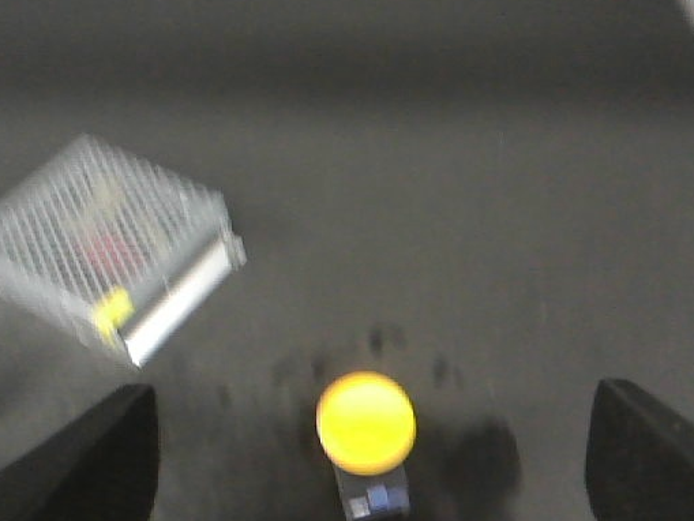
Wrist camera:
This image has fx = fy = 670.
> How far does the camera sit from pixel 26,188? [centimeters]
Roughly 47.2 centimeters from the viewpoint.
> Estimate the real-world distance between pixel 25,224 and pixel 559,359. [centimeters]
Looks like 31.6 centimeters.
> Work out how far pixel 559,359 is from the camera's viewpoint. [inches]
Close to 14.7 inches.
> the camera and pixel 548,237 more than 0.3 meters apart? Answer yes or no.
yes
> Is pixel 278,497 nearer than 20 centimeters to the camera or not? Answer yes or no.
no
